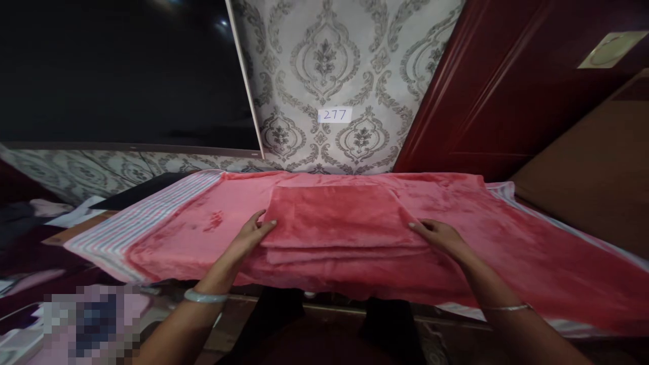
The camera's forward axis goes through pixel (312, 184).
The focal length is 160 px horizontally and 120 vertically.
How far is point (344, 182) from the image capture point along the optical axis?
2.357 ft

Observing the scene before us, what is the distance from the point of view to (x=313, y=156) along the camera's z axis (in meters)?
0.770

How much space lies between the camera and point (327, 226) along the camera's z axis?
394mm

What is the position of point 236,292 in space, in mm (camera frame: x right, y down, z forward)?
(-398, 755, 857)

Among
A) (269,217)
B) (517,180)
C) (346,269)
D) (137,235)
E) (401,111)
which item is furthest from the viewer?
(517,180)

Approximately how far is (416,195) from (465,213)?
15.6 centimetres

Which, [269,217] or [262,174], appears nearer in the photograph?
[269,217]

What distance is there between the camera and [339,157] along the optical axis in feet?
2.499

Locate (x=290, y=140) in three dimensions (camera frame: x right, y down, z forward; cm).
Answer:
(-9.6, -24.5, 72.2)

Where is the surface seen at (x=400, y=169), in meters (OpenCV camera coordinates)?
(0.412, -0.081, 0.765)

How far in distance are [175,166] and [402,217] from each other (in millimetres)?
1124

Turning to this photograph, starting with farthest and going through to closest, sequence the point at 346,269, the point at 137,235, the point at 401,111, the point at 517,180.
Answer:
1. the point at 517,180
2. the point at 401,111
3. the point at 137,235
4. the point at 346,269

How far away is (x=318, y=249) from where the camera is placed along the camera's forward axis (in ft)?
1.216

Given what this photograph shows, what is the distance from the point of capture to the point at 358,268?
36.6 centimetres

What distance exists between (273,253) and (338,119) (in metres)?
0.630

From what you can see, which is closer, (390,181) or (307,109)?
(307,109)

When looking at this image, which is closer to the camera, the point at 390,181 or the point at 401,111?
the point at 401,111

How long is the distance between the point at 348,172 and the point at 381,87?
0.448 meters

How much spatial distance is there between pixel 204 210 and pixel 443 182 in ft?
3.131

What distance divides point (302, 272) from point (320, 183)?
1.383 ft

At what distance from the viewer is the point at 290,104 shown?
0.616m

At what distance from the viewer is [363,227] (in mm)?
392

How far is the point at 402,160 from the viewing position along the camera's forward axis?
0.732 metres
